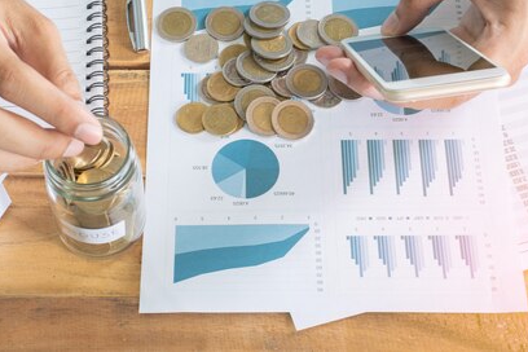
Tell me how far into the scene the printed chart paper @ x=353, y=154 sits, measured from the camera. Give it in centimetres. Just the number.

67.1

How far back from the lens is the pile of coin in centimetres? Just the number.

69.6

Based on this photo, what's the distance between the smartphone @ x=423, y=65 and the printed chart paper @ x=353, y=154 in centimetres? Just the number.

7.4

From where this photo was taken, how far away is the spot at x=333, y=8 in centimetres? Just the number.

72.4

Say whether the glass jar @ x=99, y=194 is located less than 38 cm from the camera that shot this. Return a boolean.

false

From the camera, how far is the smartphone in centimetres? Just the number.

64.0

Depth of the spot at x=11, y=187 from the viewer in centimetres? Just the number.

65.4

